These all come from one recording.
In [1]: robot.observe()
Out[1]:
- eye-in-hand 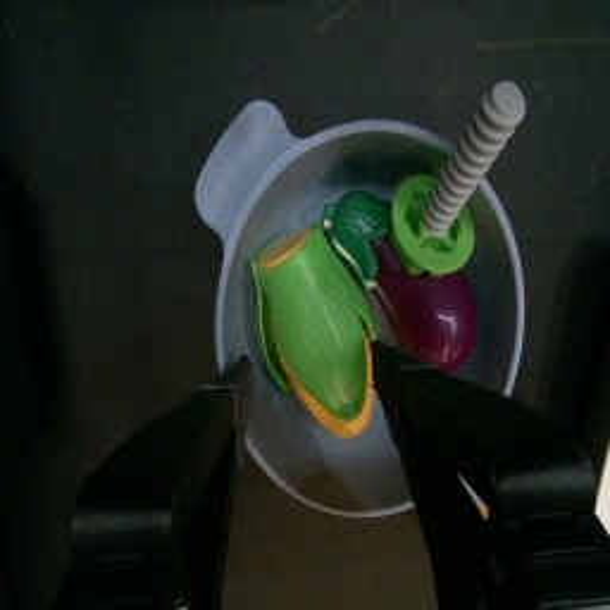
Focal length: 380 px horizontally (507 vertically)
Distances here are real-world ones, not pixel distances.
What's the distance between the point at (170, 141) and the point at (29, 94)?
approximately 0.065 meters
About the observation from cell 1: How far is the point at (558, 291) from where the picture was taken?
approximately 0.182 meters
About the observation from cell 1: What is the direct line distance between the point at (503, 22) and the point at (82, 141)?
approximately 0.193 meters
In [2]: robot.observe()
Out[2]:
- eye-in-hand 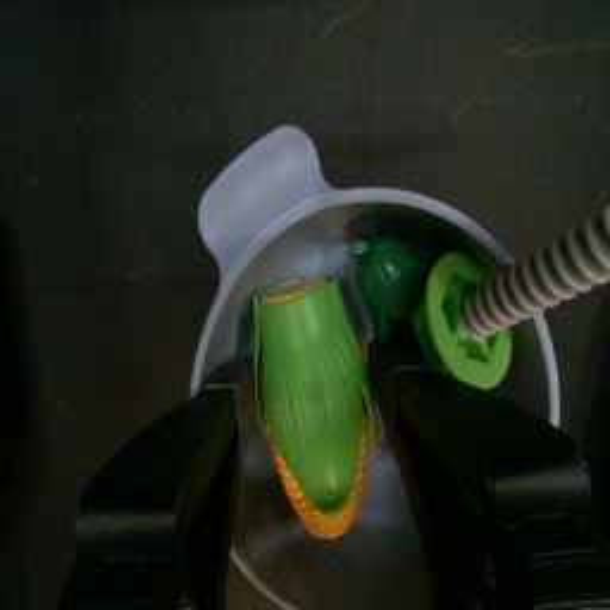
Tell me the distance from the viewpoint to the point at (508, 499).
approximately 0.071 meters
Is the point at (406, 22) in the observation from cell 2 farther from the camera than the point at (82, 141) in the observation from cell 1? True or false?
false
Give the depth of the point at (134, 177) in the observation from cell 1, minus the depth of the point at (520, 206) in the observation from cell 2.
0.023 meters
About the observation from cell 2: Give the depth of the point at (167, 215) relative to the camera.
approximately 0.157 meters
